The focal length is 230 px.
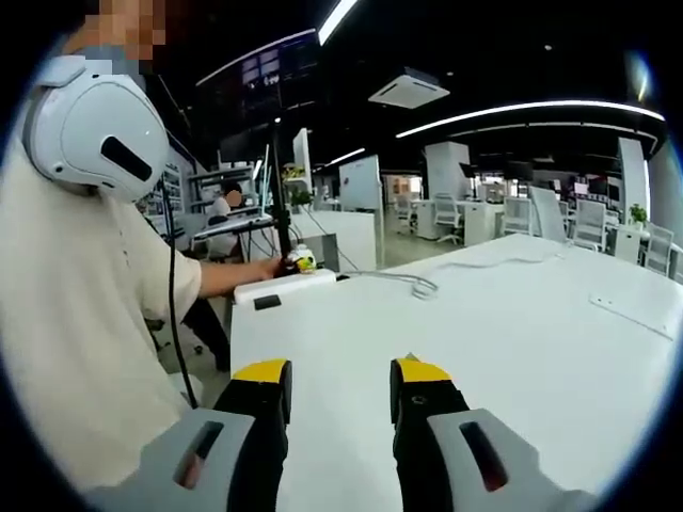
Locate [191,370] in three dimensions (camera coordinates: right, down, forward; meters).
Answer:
(-1.003, 0.752, 1.133)

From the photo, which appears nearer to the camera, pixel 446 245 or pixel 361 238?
pixel 361 238

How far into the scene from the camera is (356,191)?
2.651 m

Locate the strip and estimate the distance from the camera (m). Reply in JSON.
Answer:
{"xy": [286, 286], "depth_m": 0.458}

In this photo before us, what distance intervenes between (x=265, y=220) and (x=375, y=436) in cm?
67.7

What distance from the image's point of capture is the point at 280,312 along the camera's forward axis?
0.373 metres

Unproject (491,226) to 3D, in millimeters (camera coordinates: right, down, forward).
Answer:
(2377, -513, 2951)

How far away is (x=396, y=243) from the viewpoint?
4.091 metres

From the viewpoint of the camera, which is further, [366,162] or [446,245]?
[446,245]

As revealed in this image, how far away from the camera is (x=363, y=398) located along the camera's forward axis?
185 millimetres

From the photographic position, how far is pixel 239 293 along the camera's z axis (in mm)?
420

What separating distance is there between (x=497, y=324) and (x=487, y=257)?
1.159 ft

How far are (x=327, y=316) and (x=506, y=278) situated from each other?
1.306 ft

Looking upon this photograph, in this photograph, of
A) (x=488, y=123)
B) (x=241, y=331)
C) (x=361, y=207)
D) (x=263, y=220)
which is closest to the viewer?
(x=241, y=331)

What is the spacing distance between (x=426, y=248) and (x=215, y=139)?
352.4cm

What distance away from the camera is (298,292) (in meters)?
0.449

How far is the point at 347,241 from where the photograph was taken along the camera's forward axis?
2.000 m

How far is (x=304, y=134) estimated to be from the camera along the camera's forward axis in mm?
3059
